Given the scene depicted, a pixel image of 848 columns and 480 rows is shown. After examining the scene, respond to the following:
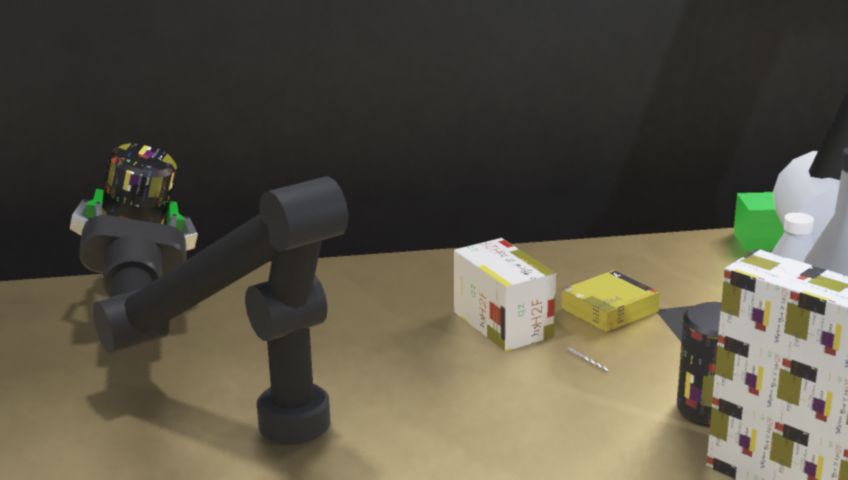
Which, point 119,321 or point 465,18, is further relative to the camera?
point 465,18

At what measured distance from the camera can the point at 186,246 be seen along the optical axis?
4.797ft

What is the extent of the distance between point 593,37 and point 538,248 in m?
0.341

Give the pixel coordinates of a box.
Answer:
(504,293)

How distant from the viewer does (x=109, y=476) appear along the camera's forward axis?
3.922 ft

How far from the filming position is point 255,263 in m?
1.162

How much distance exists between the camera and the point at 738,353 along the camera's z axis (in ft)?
3.687

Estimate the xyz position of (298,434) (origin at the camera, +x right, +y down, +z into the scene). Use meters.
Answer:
(-0.126, 0.196, 1.232)

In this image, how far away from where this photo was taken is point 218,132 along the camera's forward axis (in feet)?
5.792

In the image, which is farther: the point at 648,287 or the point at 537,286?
the point at 648,287

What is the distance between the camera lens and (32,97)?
1708 mm

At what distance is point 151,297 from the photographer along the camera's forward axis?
1237mm

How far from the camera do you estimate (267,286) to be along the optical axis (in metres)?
1.189

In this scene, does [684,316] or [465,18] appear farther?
[465,18]

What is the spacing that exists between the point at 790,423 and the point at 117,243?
2.429 feet

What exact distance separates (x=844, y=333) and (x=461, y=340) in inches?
19.85

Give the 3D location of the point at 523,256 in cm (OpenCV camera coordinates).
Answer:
(11.7, 1.9, 144.5)

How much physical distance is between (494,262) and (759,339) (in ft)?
1.311
